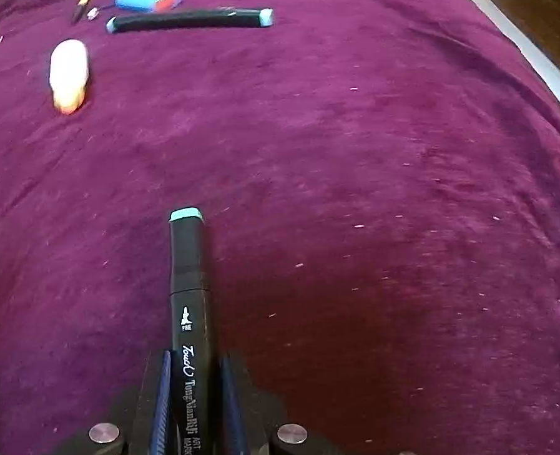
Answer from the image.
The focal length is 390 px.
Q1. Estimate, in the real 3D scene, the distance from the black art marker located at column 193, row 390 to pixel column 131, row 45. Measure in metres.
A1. Close to 0.279 m.

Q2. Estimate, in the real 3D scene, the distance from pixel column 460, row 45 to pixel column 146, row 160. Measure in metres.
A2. Close to 0.246 m.

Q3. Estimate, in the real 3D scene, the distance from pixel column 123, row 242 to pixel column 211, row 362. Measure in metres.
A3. Close to 0.078 m.

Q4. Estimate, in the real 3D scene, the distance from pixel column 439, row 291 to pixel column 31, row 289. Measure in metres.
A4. Close to 0.177 m.

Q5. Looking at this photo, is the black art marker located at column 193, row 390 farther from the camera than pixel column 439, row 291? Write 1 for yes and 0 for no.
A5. 0

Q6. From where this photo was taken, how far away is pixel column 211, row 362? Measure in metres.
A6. Its depth is about 0.110 m.

